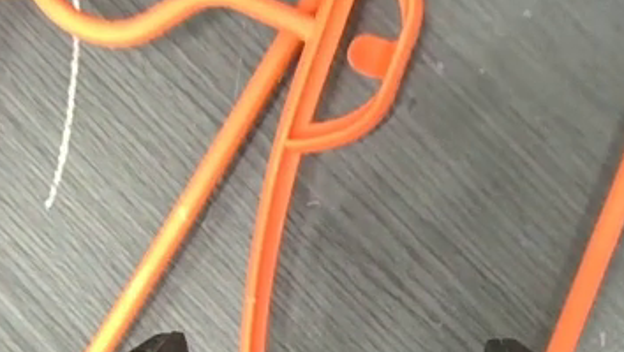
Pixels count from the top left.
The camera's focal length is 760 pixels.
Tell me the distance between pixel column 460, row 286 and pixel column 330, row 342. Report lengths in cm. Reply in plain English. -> The distance separating pixel column 460, row 286 and pixel column 330, row 342 is roughly 4.2 cm.
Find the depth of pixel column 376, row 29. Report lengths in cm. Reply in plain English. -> The camera sees pixel column 376, row 29 at a depth of 21.9 cm.
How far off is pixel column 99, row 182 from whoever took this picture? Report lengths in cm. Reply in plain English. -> The distance between the camera and pixel column 99, row 182 comes out to 23.8 cm.
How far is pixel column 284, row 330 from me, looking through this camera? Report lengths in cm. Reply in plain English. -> The range from the camera to pixel column 284, row 330 is 22.6 cm.
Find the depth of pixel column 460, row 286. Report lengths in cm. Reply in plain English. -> The range from the camera to pixel column 460, row 286 is 21.4 cm.
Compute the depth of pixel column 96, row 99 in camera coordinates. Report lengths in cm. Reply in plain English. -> Pixel column 96, row 99 is at a depth of 23.8 cm.
